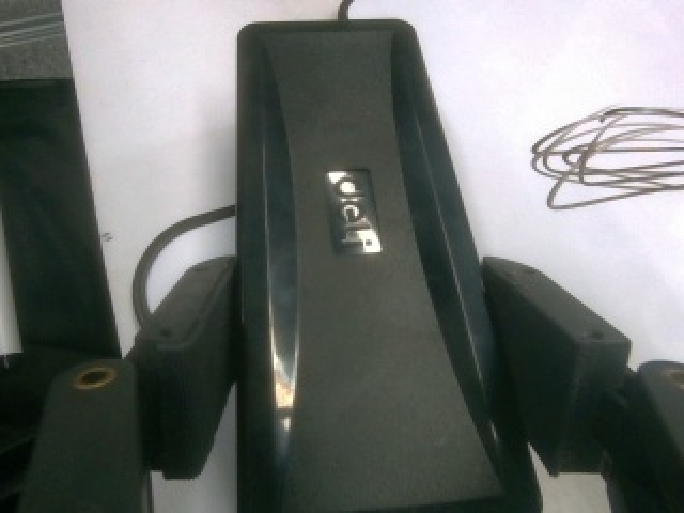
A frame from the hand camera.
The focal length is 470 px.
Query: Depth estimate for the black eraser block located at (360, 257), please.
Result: It's roughly 8.7 centimetres from the lens.
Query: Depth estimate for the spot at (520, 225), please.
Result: It's roughly 13.9 centimetres from the lens.
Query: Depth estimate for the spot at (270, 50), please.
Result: It's roughly 10.9 centimetres from the lens.
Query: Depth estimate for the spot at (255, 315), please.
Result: It's roughly 8.0 centimetres from the lens.
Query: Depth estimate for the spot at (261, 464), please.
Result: It's roughly 7.0 centimetres from the lens.
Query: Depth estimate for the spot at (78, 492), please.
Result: It's roughly 4.3 centimetres from the lens.
